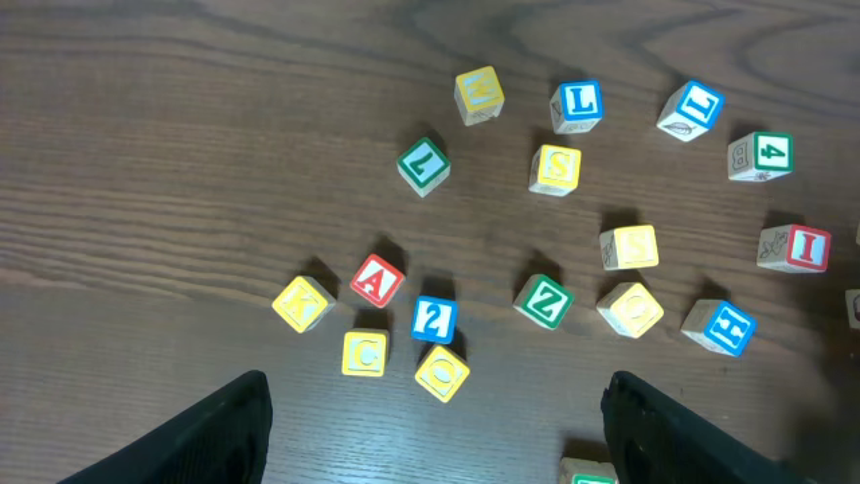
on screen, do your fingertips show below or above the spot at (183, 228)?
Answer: The fingertips appear below the spot at (183, 228) in the photo.
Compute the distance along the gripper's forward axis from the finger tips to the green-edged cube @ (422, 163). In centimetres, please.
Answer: The green-edged cube @ (422, 163): 24.7 centimeters.
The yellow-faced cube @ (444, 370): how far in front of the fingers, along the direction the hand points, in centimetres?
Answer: Something like 16.7 centimeters.
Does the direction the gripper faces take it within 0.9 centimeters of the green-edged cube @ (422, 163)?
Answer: no
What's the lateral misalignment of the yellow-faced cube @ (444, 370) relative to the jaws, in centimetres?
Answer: Roughly 0.8 centimeters to the right for the yellow-faced cube @ (444, 370).
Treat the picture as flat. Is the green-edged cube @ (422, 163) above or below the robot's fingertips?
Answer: The green-edged cube @ (422, 163) appears above the robot's fingertips in the picture.
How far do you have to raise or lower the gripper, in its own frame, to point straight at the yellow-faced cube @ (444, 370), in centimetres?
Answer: The gripper's vertical error to the yellow-faced cube @ (444, 370), expressed in its own frame, is 14.5 centimeters down.
